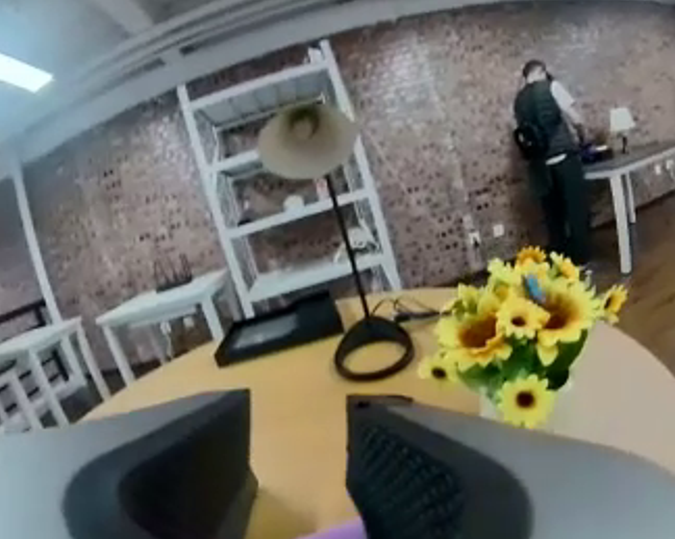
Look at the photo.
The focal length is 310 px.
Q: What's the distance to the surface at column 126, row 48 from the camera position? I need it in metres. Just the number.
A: 1.68
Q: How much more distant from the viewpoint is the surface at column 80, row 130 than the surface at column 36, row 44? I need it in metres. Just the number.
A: 0.79
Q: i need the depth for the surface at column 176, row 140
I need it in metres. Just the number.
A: 2.35
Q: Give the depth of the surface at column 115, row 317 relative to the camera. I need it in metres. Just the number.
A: 1.71
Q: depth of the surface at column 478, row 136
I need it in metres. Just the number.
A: 2.45
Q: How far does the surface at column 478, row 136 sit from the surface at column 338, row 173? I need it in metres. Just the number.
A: 1.24
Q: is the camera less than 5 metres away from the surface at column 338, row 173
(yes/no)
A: Yes.
